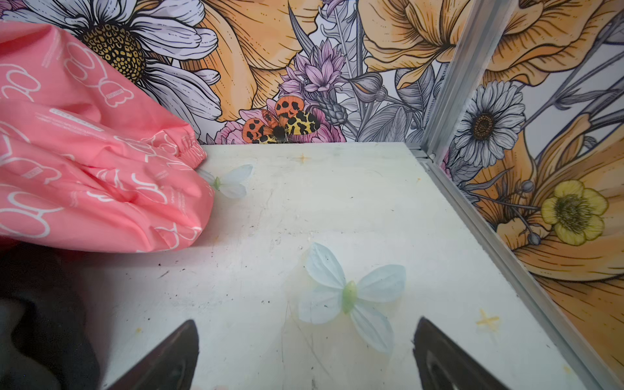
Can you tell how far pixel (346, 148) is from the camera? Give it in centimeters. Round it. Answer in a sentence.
From the lens, pixel (346, 148) is about 41 cm away.
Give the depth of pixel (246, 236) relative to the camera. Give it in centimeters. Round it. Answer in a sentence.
From the viewpoint of this photo, pixel (246, 236) is 26 cm away.
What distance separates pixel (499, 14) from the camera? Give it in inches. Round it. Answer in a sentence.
From the lens, pixel (499, 14) is about 12 in away.
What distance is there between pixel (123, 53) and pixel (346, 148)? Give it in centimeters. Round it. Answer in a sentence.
The Euclidean distance from pixel (123, 53) to pixel (346, 148) measures 39 cm.
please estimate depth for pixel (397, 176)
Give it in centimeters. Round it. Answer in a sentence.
Relative to the camera, pixel (397, 176) sits at a depth of 35 cm.
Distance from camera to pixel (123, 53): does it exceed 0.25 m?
yes
